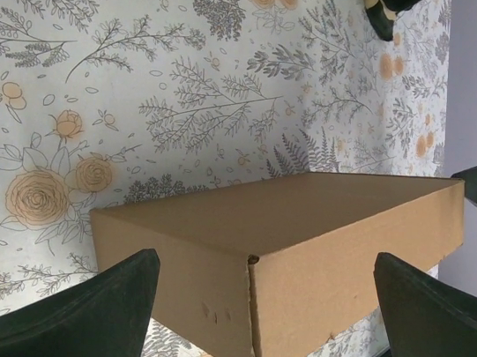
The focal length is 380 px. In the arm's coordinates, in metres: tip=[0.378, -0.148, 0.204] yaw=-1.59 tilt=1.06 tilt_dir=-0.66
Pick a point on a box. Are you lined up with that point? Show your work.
Box: at (267, 245)
Spot straight below the gripper: (208, 242)
Error right in the picture: about 0.018 m
Error up in the picture: about -0.002 m
Picture right, in the arm's axes = (cos(yaw), sin(yaw)) = (cos(-1.59), sin(-1.59)) = (-0.019, -1.000)
Picture up, in the arm's axes = (-sin(yaw), cos(yaw)) = (1.000, -0.019)
Move = error right * picture right + error up * picture up = 0.018 * (-0.019, -1.000) + (-0.002) * (1.000, -0.019) = (-0.002, -0.018) m
Goal = tip + move = (0.378, -0.148) + (-0.002, -0.018) = (0.376, -0.166) m
Length of the move = sqrt((-0.002)^2 + (-0.018)^2) = 0.018 m
Lined up (within 0.02 m)? 0.018 < 0.02, so yes
